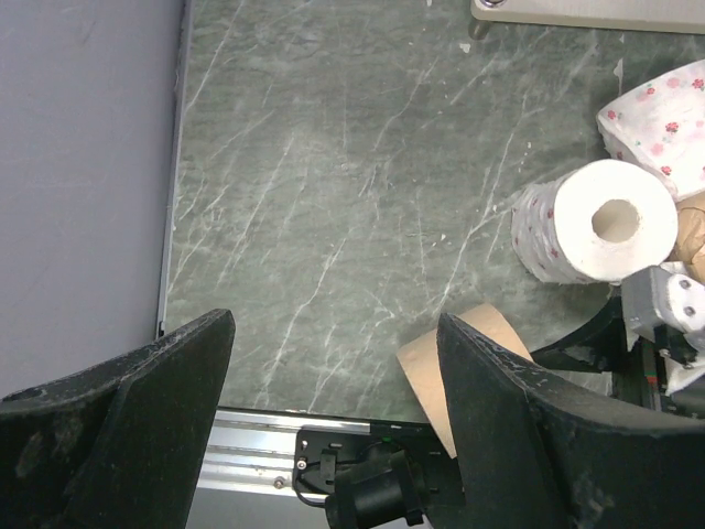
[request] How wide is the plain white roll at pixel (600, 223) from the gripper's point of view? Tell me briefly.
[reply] In reality, the plain white roll at pixel (600, 223) is 10.1 cm wide.
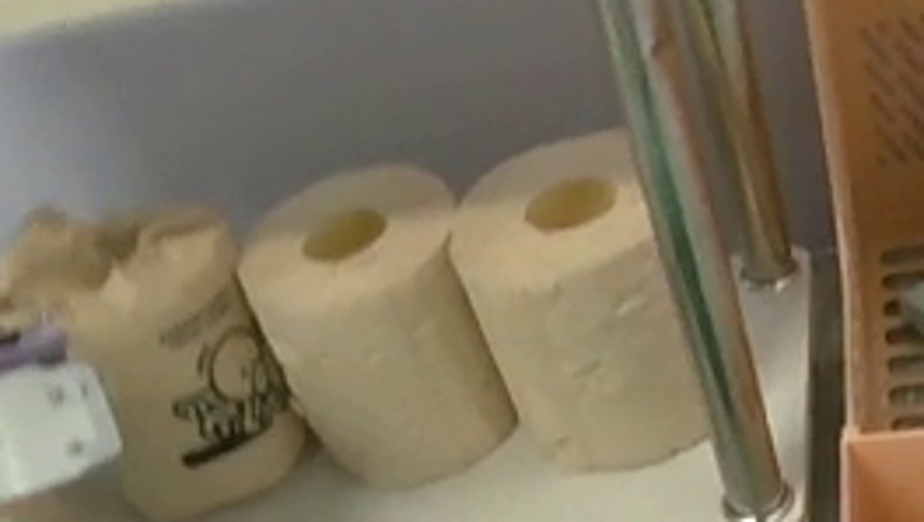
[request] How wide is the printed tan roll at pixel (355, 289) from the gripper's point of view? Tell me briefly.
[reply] In reality, the printed tan roll at pixel (355, 289) is 9.2 cm wide.
